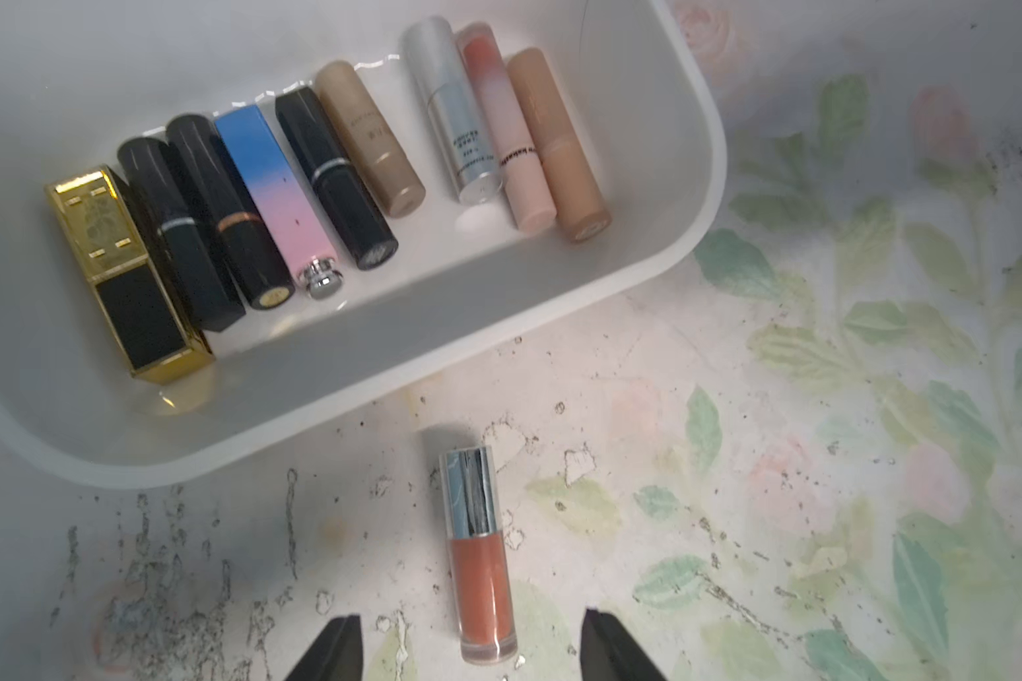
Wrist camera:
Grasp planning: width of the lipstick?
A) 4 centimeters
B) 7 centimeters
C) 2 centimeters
C) 2 centimeters
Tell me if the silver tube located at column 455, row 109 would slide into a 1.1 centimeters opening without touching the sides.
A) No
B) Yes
A) No
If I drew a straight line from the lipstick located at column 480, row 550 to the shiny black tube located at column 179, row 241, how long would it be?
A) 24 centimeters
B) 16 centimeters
B) 16 centimeters
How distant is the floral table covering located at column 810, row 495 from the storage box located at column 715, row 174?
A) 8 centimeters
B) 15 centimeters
B) 15 centimeters
